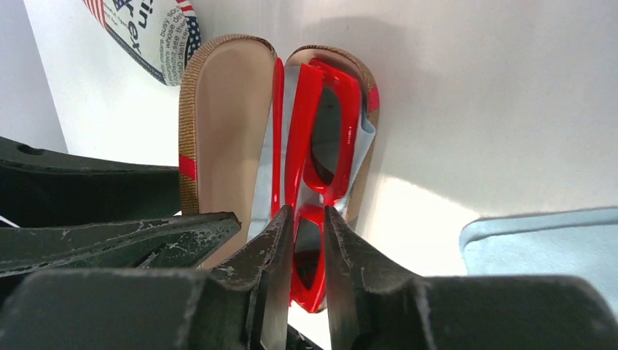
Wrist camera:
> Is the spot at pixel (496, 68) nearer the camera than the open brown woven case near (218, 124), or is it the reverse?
spot at pixel (496, 68)
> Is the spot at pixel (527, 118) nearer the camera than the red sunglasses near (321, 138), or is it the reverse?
spot at pixel (527, 118)
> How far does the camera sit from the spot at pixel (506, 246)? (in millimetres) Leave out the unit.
137
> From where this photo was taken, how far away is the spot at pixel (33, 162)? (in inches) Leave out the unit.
5.0
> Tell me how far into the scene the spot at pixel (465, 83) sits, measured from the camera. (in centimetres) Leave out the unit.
12.8
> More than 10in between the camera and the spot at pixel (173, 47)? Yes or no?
No.
